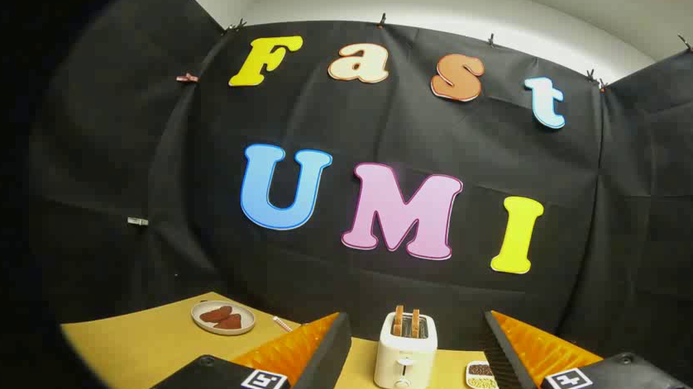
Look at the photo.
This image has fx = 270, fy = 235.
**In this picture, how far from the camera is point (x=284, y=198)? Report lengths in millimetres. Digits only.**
867

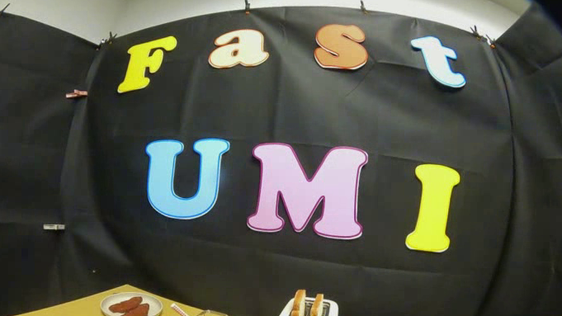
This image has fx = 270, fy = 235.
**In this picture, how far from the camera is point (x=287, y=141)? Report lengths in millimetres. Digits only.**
814

